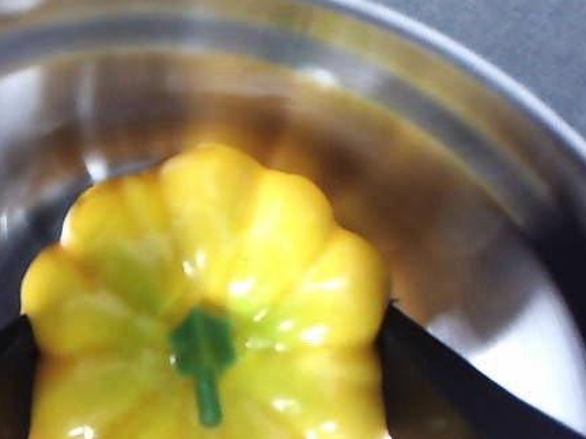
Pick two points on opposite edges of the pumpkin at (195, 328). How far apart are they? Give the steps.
Physical size ~ 5.9 cm
Edge pixels: (34, 328), (378, 328)
Apparent size = 378 - 34 = 344 px
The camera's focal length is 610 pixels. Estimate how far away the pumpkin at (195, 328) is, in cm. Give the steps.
Distance = focal length * physical size / apparent size = 610 * 5.9 / 344 = 10.5 cm
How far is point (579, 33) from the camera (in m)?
0.21
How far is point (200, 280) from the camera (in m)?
0.11
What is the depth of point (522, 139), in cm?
10.4
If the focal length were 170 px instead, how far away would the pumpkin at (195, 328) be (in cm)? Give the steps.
Distance = focal length * physical size / apparent size = 170 * 5.9 / 344 = 2.9 cm
